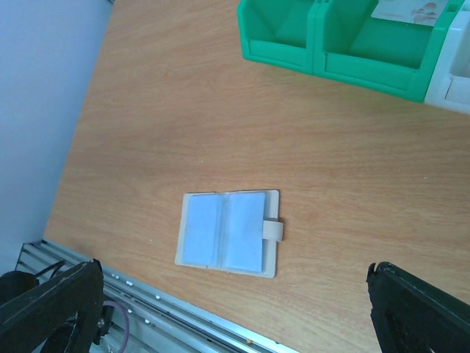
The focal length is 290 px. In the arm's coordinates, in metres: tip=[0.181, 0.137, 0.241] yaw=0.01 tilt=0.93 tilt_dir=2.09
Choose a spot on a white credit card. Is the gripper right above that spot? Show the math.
White credit card: pixel (424, 12)
Spot straight below the gripper: (368, 272)
Error right in the image ~ 0.095 m
Error up in the image ~ 0.263 m
Image right, in the arm's axes = (cos(yaw), sin(yaw)) = (cos(0.01), sin(0.01)) = (1.000, 0.010)
Image up, in the arm's axes = (-sin(yaw), cos(yaw)) = (-0.010, 1.000)
Move = error right * image right + error up * image up = 0.095 * (1.000, 0.010) + 0.263 * (-0.010, 1.000) = (0.092, 0.264) m
Goal = tip + move = (0.181, 0.137) + (0.092, 0.264) = (0.273, 0.401) m
Distance to move = sqrt(0.092**2 + 0.264**2) = 0.280 m
Lined up (within 0.02 m)? 0.280 >= 0.02, so no
